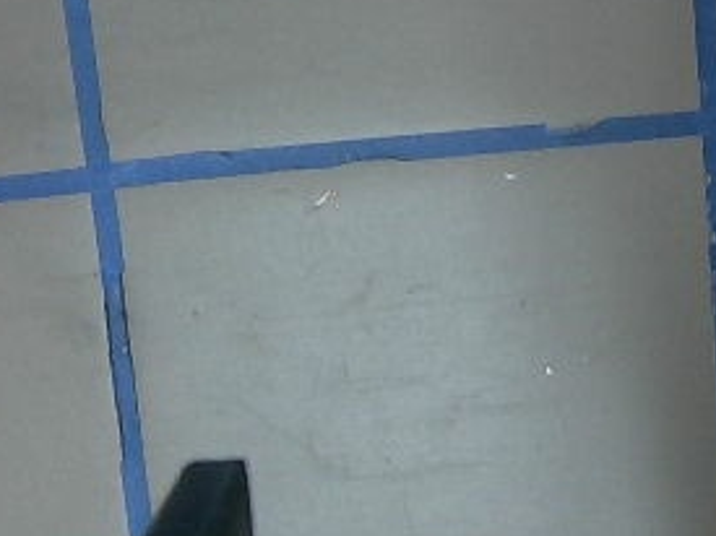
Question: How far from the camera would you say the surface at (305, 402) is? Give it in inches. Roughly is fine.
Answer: 20

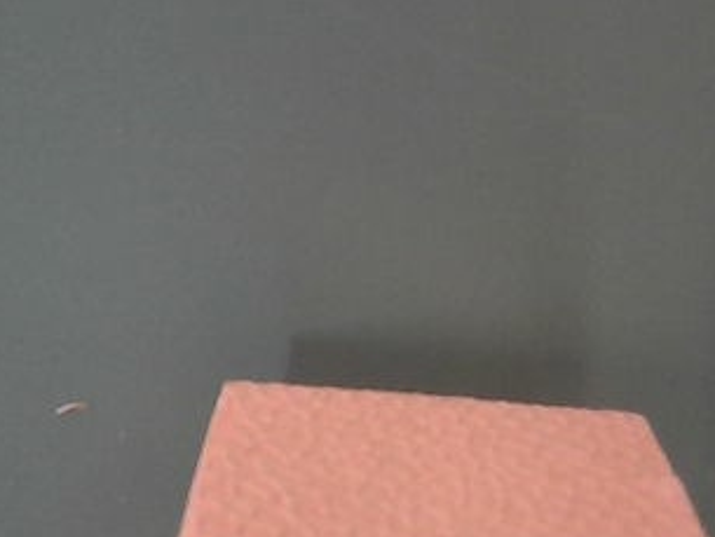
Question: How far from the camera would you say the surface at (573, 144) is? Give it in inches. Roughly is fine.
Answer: 6

